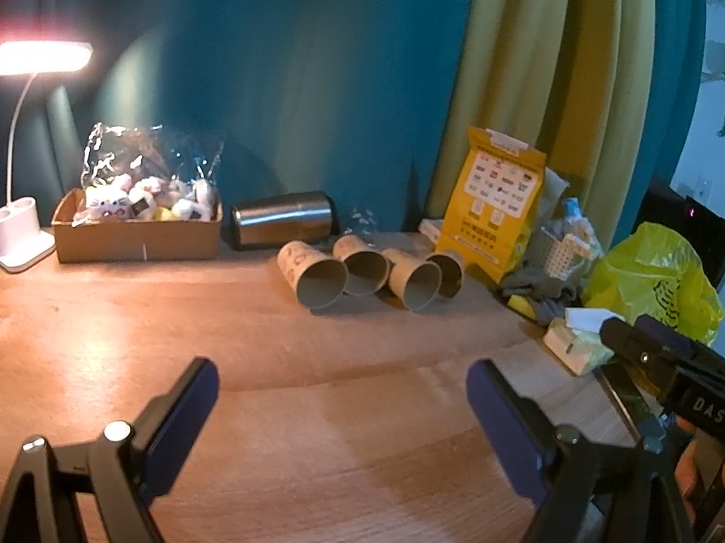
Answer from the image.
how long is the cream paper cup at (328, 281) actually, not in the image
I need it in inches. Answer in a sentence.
The maximum extent of the cream paper cup at (328, 281) is roughly 3.8 in.
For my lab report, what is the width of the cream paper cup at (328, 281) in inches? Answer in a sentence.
The span of the cream paper cup at (328, 281) from edge to edge is 2.6 in.
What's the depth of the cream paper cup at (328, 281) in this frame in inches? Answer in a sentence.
The cream paper cup at (328, 281) has a depth from the camera of 17.8 in.
